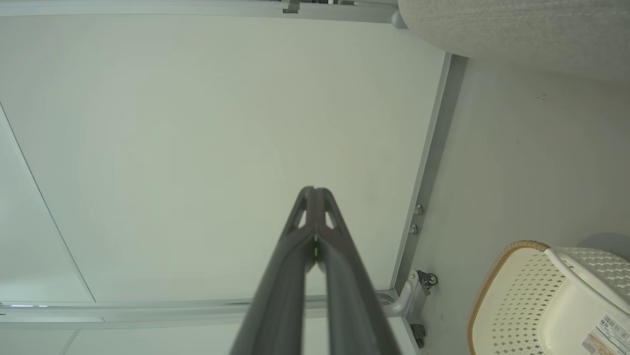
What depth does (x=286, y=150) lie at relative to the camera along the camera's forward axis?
745mm

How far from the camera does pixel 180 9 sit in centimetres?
56.0

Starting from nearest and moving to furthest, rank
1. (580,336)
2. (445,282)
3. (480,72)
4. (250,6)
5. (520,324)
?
(580,336) < (520,324) < (250,6) < (480,72) < (445,282)

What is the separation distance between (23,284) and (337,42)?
4.415 feet

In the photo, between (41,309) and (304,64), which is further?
(41,309)

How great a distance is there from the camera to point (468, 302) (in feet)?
2.313

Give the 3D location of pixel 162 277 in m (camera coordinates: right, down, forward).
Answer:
(-0.561, 0.368, 0.931)

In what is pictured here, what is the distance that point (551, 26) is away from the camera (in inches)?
6.58

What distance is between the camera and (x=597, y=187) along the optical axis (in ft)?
1.304

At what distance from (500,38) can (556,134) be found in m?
0.369

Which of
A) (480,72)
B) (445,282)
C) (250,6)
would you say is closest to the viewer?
(250,6)

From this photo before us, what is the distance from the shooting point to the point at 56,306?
0.896 meters

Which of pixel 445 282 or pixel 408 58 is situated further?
pixel 445 282

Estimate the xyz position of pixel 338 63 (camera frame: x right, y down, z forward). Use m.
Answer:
(0.060, -0.284, 0.644)

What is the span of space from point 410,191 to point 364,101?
1.112 ft

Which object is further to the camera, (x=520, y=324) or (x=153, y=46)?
(x=153, y=46)

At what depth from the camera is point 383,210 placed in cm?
87.1

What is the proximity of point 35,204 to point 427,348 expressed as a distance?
4.429 ft

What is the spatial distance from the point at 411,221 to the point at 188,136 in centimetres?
76.2

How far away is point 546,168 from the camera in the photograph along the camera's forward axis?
0.486 metres

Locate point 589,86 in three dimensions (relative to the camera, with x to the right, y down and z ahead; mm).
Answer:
(442, -147, 404)

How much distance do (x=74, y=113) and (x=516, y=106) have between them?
1063mm

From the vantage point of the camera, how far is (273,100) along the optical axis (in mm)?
678
